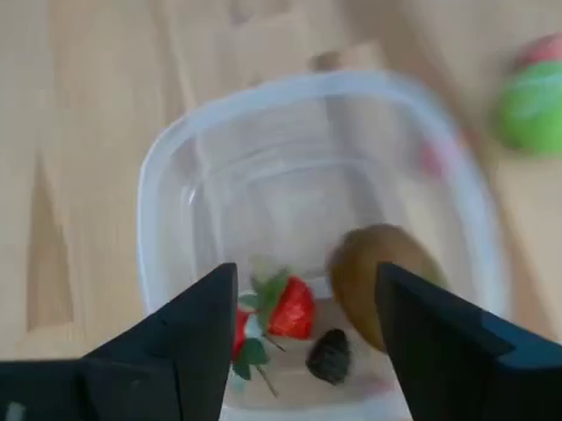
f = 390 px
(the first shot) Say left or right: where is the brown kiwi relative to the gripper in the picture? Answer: right
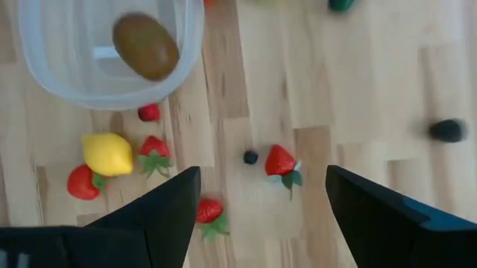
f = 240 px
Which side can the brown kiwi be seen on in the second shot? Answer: left
